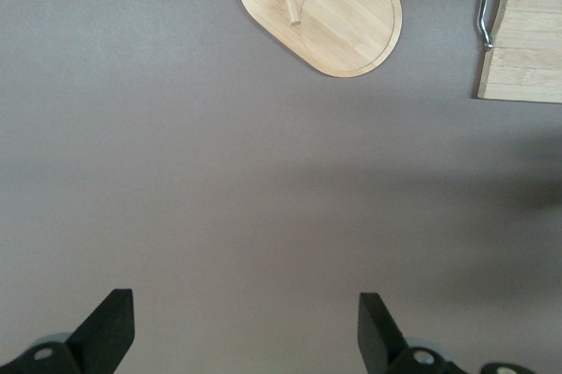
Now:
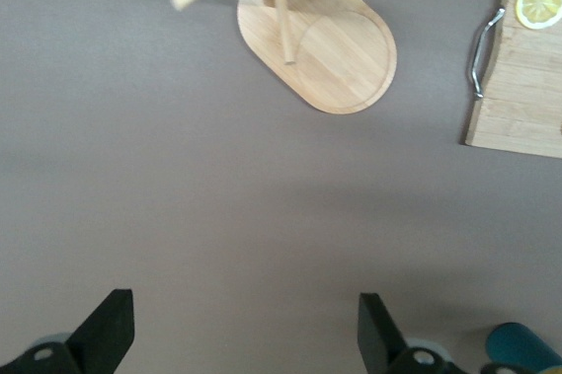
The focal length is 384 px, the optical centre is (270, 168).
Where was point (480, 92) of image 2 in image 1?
[490, 42]
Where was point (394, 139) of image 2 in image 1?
[405, 98]
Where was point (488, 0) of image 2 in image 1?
out of view
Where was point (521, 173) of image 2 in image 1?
[536, 122]
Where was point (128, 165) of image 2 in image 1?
[142, 146]
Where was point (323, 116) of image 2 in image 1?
[331, 81]
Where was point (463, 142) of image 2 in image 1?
[475, 96]
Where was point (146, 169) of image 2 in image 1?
[159, 148]
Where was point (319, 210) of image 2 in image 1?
[334, 176]
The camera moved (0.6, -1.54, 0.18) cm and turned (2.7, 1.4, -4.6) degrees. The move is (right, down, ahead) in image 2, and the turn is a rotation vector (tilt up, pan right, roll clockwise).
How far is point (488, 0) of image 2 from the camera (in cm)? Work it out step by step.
Same point in image 1: out of view, so can't triangulate
Depth ≈ 48.2 cm
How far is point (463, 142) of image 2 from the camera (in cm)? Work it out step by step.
Same point in image 1: (475, 96)
Lens distortion: small
Without the rotation = (475, 96) rotated by (-2.7, -1.4, 4.6) degrees = (466, 131)
Parallax in y = 131 - 142 = -11 px
Pixels from centre = 131 - 168 = -37 px
Depth = (focal length × move down - pixels from centre × move ahead) / parallax = (384 × (-1.54) - (-37) × 0.18) / (-11) = (-591.36 - (-6.66)) / (-11) = -584.7 / (-11) = 53.2 cm
